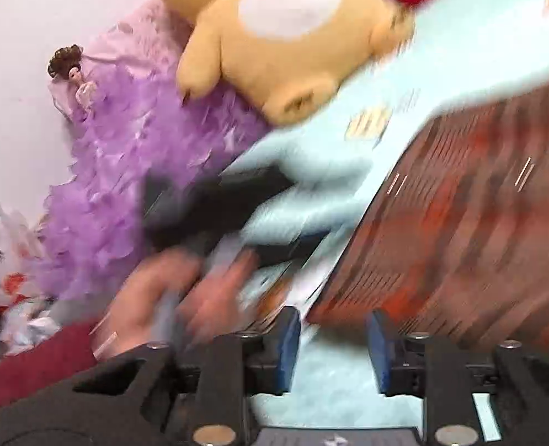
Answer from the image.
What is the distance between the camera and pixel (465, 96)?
roughly 18.3 inches
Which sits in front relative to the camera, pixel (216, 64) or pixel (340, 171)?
pixel (340, 171)
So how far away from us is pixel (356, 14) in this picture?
roughly 31.3 inches
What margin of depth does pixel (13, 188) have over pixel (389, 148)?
roughly 23.7 inches
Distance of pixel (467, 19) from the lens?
roughly 27.2 inches
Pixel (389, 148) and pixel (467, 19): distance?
roughly 17.4 inches
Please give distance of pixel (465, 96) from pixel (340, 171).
roughly 7.6 inches
